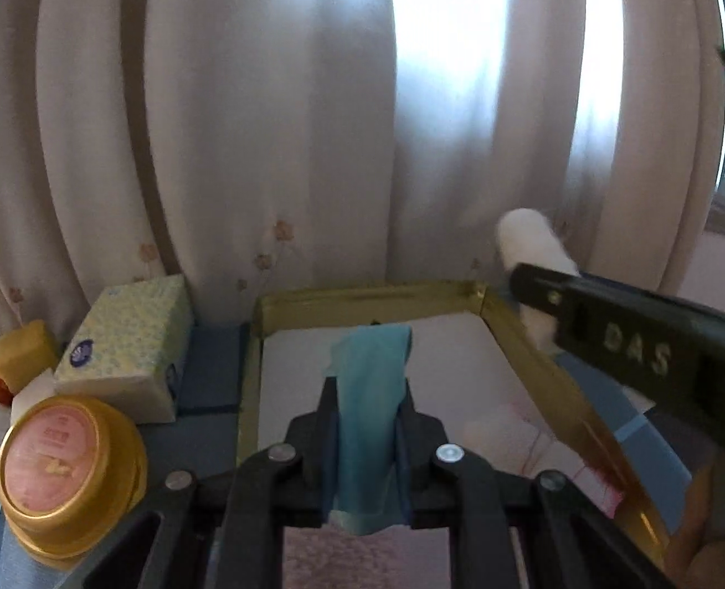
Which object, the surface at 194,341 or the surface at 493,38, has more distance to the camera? The surface at 194,341.
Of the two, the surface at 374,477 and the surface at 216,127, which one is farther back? The surface at 216,127.
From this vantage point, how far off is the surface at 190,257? 26.9 centimeters.
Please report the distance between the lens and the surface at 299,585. 9.4 centimeters.
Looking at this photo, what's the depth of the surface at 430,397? 23.0 centimeters.
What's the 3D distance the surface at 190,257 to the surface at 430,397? 22.7 centimeters.
